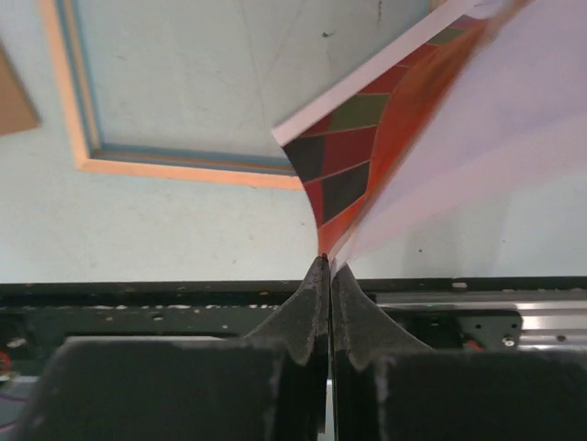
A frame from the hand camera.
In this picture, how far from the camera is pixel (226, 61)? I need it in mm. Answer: 359
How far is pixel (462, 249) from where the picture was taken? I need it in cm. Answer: 40.6
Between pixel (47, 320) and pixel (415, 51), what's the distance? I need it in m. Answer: 0.535
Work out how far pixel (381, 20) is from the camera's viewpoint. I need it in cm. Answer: 32.4
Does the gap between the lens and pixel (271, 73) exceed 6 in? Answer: yes
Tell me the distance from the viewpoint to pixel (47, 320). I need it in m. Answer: 0.532
